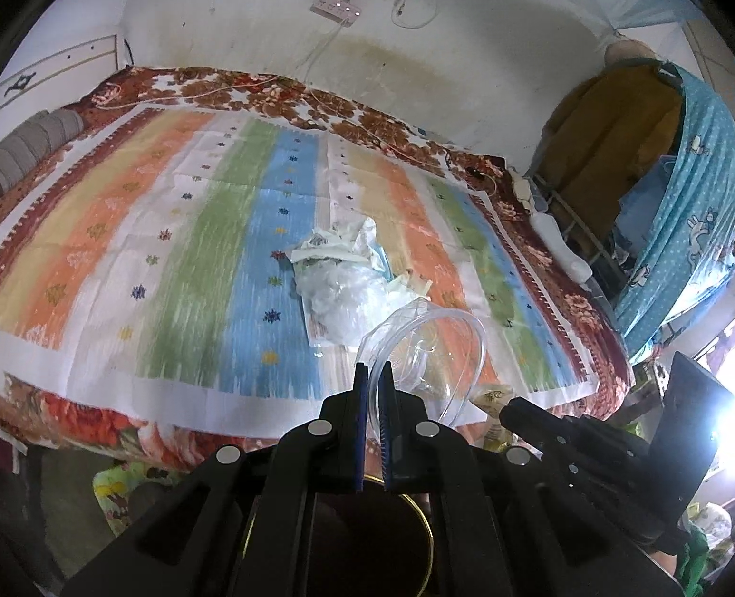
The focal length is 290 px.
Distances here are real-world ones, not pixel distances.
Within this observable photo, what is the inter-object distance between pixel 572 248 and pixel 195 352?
1.375 m

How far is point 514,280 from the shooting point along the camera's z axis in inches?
28.94

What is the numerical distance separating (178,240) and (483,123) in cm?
134.4

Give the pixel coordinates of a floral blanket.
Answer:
(106,421)

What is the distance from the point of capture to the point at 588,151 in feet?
3.019

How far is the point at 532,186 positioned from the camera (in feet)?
4.019

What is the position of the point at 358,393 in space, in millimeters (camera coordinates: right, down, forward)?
(-3, 32, 96)

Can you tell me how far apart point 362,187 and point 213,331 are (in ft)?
1.709

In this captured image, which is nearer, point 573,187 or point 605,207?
point 605,207

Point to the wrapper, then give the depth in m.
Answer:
(494, 397), 0.200 m

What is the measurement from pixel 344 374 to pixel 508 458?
29.9cm

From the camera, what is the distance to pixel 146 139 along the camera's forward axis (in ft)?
1.604

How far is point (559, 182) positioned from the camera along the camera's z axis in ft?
3.672

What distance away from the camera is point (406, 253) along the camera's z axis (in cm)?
58.3

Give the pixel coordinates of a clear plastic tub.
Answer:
(427, 342)

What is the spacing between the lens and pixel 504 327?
57.4 cm

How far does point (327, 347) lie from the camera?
36.7 cm

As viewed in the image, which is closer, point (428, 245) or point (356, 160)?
point (428, 245)

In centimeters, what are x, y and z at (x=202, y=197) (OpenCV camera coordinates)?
(-30.2, -18.5, 44.9)

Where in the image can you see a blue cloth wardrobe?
[691, 216]

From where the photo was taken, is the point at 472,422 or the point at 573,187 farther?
the point at 573,187
